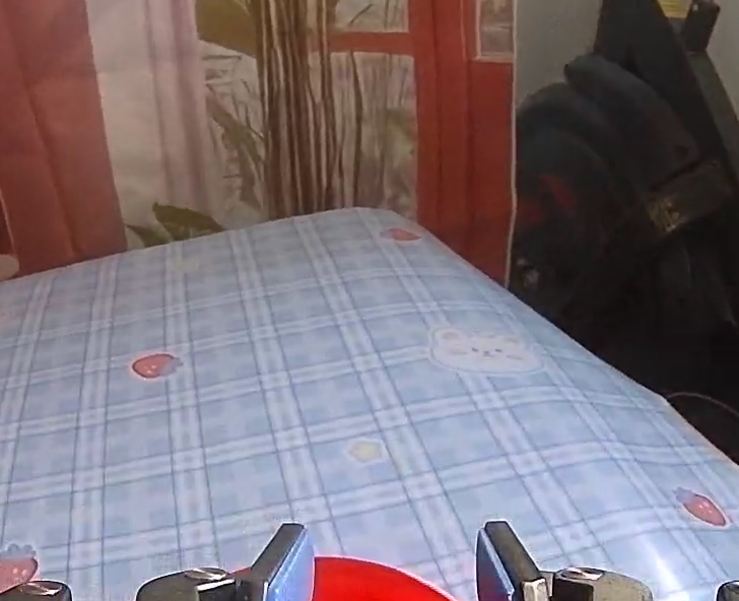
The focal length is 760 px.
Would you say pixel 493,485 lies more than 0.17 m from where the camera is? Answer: yes
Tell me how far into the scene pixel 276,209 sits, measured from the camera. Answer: 0.735 m
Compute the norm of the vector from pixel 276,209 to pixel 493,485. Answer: 0.459 m
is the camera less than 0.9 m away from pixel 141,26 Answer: yes
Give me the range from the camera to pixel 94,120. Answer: 0.644 m
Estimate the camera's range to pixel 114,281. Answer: 0.540 m
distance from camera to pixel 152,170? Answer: 0.682 m
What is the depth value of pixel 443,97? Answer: 0.709 m
